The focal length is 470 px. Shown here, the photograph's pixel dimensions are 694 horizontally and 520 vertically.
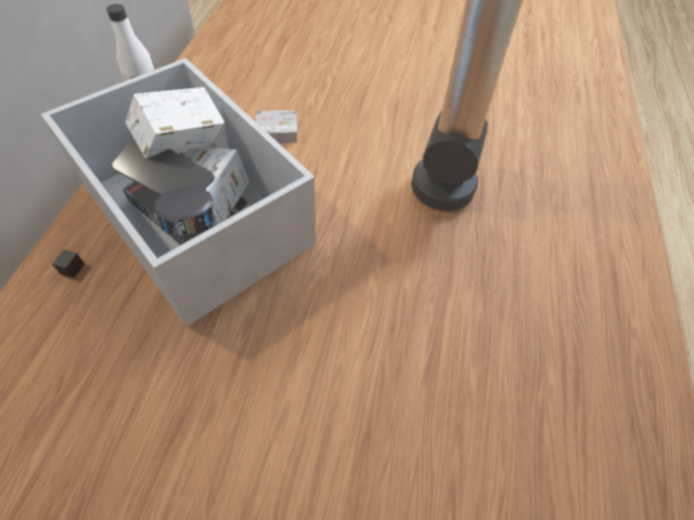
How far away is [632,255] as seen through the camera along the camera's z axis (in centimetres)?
85.4

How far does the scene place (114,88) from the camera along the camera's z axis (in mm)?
796

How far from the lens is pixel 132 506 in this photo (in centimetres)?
59.3

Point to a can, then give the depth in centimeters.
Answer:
(184, 210), 66.3 centimeters

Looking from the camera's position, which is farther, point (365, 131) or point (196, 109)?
point (365, 131)

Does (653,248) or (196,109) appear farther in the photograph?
(653,248)

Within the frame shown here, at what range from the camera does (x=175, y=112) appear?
0.736 metres

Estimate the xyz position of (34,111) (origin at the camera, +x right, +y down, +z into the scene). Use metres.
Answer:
(-0.773, -0.369, 1.155)

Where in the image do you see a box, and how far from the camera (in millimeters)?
(279,125), 972 millimeters

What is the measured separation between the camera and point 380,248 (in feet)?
2.751

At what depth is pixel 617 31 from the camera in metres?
1.292

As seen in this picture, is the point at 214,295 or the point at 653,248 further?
the point at 653,248

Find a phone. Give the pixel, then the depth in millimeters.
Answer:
[161, 169], 750 millimeters

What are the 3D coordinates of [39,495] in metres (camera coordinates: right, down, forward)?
(-0.392, 0.301, 0.596)

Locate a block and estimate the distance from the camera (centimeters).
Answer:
(68,263), 75.6 centimeters

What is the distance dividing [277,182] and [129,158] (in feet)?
0.780

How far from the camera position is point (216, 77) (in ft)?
3.614

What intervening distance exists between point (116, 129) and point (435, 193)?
59.3cm

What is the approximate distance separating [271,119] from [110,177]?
0.338 m

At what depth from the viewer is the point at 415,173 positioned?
900 millimetres

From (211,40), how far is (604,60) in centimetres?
101.2
